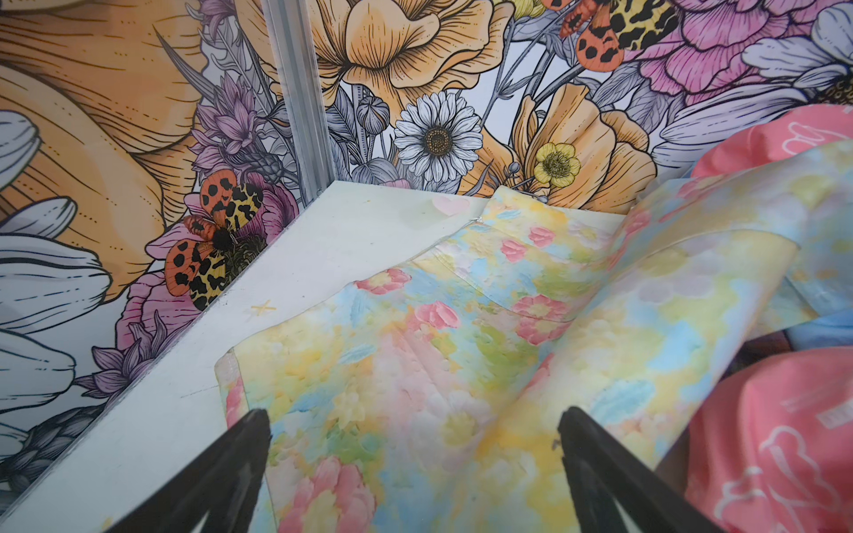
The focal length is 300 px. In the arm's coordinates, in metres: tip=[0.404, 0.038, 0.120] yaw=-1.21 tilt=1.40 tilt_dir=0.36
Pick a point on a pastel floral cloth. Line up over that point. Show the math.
Pastel floral cloth: pixel (416, 385)
Spot straight below the gripper: (414, 510)
Gap right in the picture ≈ 0.001 m
Gap up in the picture ≈ 0.059 m
Picture right, in the arm's axes = (cos(yaw), sin(yaw)) = (cos(-1.21), sin(-1.21)) = (0.353, -0.936)
Picture up, in the arm's axes = (-sin(yaw), cos(yaw)) = (0.936, 0.353)
Move = gap right × picture right + gap up × picture up = 0.001 × (0.353, -0.936) + 0.059 × (0.936, 0.353) = (0.056, 0.020) m
Target = tip + move = (0.404, 0.038) + (0.056, 0.020) = (0.460, 0.058) m
Length of the move = √(0.056² + 0.020²) = 0.059 m
Lined up before the move (within 0.02 m)? 0.059 ≥ 0.02, so no
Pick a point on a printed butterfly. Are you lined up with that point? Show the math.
Printed butterfly: pixel (197, 260)
Spot straight below the gripper: (414, 510)
Gap right in the picture ≈ -0.229 m
Gap up in the picture ≈ 0.211 m
Picture right, in the arm's axes = (cos(yaw), sin(yaw)) = (cos(-1.21), sin(-1.21)) = (0.353, -0.936)
Picture up, in the arm's axes = (-sin(yaw), cos(yaw)) = (0.936, 0.353)
Move = gap right × picture right + gap up × picture up = -0.229 × (0.353, -0.936) + 0.211 × (0.936, 0.353) = (0.117, 0.289) m
Target = tip + move = (0.404, 0.038) + (0.117, 0.289) = (0.521, 0.327) m
Length of the move = √(0.117² + 0.289²) = 0.312 m
Lined up (within 0.02 m)? 0.312 ≥ 0.02, so no
